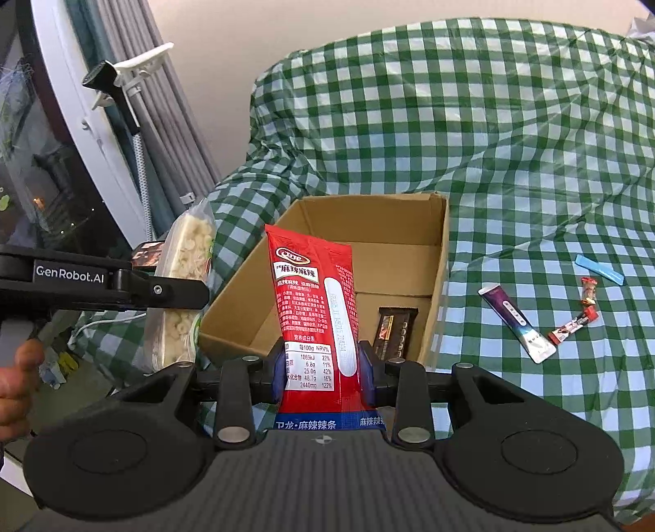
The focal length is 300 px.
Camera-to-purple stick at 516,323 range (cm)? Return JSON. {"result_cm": 36.7}
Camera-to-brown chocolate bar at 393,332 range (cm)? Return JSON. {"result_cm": 38.6}
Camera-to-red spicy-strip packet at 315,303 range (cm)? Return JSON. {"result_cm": 14.0}
